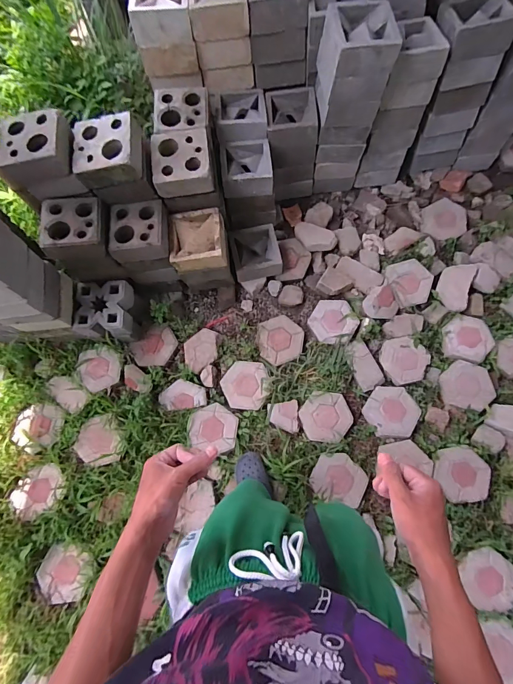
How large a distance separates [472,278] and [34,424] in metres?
1.92

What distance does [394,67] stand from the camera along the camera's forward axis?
121.0 cm

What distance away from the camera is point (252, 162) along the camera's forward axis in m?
1.46

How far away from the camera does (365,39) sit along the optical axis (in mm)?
1134

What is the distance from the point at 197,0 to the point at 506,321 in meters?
1.67

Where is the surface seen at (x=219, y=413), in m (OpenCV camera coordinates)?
(-0.150, 0.292, 1.477)

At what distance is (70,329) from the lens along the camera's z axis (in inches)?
56.78

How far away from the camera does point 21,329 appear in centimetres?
135.9

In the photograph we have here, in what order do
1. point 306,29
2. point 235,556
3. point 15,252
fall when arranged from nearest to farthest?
point 235,556 → point 15,252 → point 306,29

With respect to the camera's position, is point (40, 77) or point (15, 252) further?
point (40, 77)

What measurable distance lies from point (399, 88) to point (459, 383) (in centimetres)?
114.4

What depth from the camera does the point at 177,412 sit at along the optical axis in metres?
1.46

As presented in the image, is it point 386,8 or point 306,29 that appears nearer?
point 386,8

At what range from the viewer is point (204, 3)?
1.20 meters

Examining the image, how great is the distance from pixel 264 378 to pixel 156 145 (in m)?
0.95

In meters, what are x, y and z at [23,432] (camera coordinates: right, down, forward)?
(-0.920, 0.356, 1.427)

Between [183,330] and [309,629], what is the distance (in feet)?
4.40

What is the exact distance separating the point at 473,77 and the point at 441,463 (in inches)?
56.24

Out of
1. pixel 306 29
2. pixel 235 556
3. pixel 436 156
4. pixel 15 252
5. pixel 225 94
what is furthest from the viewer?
pixel 436 156

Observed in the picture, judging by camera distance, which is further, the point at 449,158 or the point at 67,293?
the point at 449,158

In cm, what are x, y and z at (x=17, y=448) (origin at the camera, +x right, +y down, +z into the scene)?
(-93.9, 41.9, 142.0)

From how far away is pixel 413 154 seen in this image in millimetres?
1623

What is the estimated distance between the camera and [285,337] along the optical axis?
1.52m
